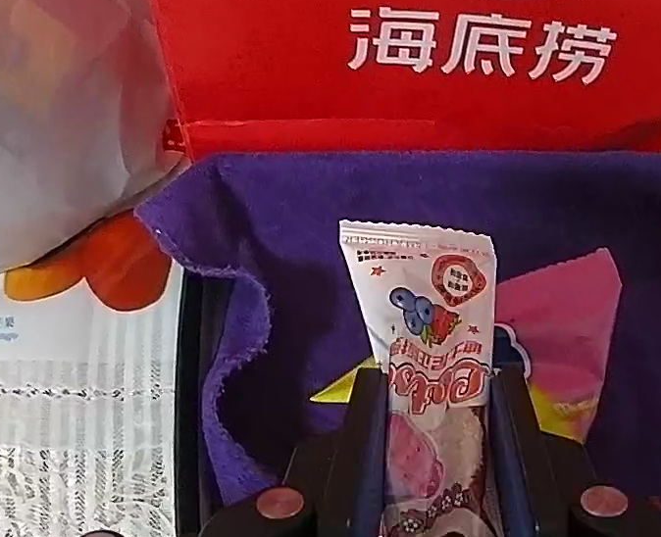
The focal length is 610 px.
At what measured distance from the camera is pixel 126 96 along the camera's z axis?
0.234 meters

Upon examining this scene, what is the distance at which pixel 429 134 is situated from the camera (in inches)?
9.06

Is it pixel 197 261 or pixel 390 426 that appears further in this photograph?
pixel 197 261

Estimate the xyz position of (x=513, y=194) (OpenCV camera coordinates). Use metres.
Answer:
(0.075, -0.031, 0.240)

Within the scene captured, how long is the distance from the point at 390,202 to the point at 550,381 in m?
0.108

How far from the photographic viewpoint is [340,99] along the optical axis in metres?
0.216

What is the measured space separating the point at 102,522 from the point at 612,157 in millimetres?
250

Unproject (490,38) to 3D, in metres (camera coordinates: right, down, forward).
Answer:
(0.053, -0.078, 0.189)

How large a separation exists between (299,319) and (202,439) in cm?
6.7

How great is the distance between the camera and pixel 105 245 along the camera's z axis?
0.252 meters

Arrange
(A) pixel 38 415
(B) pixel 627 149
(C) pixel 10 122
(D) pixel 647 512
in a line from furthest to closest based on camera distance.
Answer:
(B) pixel 627 149 → (A) pixel 38 415 → (C) pixel 10 122 → (D) pixel 647 512

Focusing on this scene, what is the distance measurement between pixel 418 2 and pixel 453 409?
0.431ft

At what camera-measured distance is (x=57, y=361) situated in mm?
224

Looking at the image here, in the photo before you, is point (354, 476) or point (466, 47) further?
point (466, 47)

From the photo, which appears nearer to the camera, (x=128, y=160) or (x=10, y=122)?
(x=10, y=122)

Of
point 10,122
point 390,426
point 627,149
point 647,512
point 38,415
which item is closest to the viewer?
point 647,512

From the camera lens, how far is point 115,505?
0.648ft

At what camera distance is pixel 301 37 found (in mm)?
191

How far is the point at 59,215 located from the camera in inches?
9.09

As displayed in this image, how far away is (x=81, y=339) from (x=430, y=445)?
0.174 metres

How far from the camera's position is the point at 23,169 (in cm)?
20.0

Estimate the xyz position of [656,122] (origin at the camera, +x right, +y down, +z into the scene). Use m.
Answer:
(0.135, -0.061, 0.221)

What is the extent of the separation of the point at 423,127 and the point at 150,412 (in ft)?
0.493
